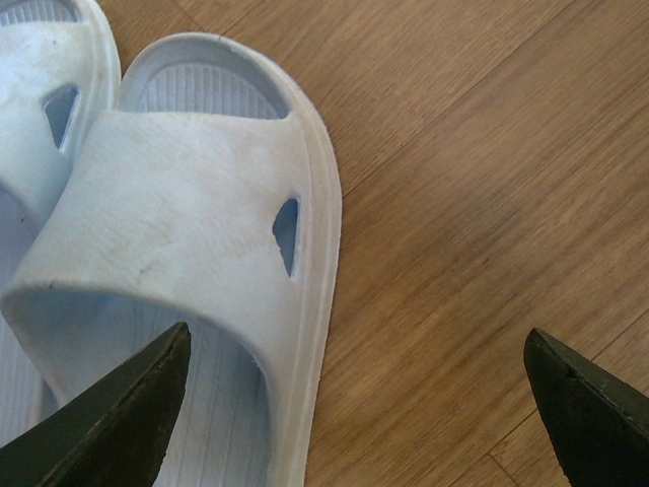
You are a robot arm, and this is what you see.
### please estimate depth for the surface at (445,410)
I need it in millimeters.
145

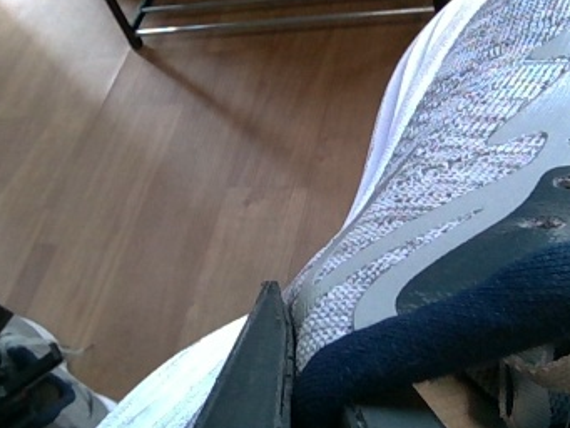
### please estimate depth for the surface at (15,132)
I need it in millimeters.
1085

